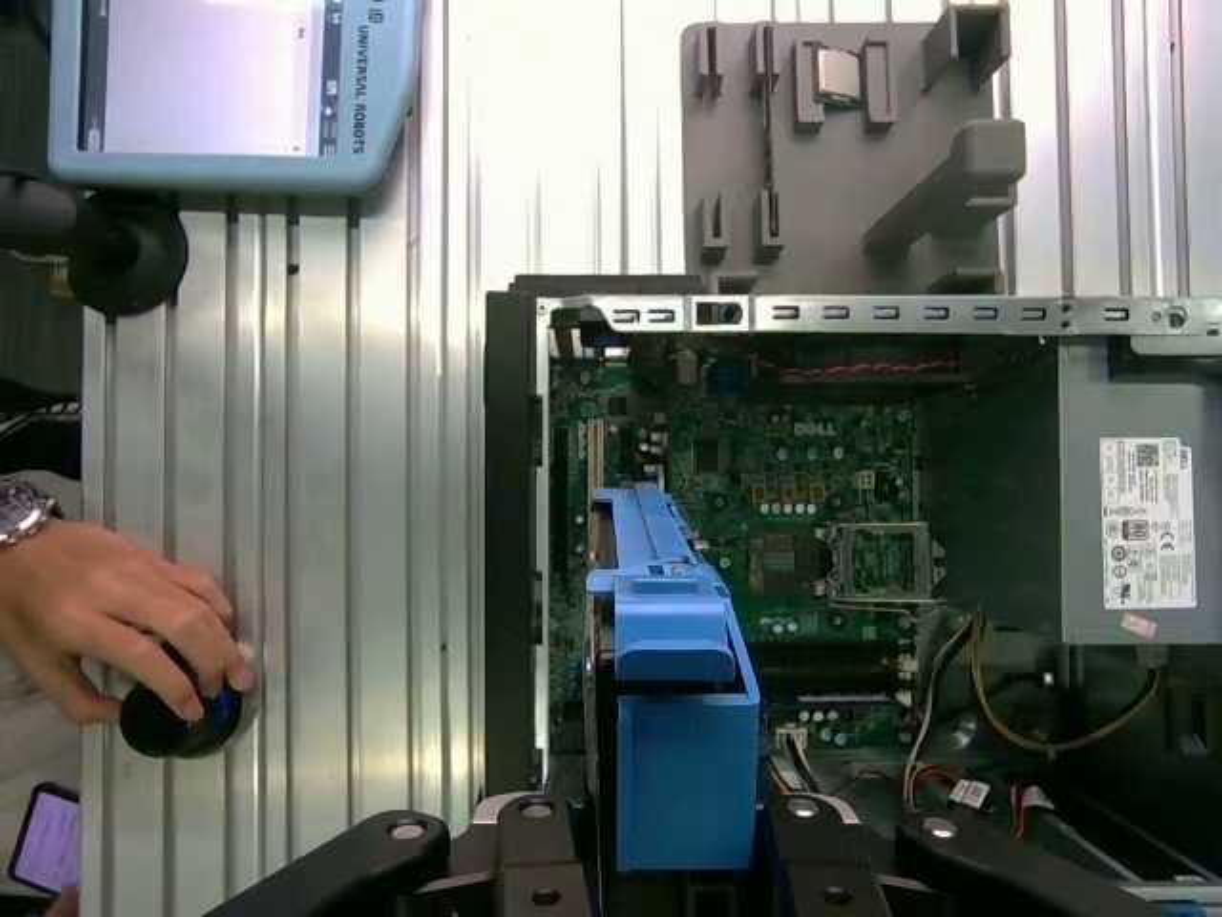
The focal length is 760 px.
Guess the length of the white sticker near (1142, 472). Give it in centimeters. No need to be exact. It measures roughly 8 cm.
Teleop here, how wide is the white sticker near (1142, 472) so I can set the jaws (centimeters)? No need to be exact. About 4 cm.
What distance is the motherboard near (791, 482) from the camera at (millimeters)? Close to 480 mm.
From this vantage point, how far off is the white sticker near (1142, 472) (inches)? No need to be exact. It's 13 in away.
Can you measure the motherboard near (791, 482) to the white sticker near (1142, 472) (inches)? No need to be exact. It comes to 7 in.
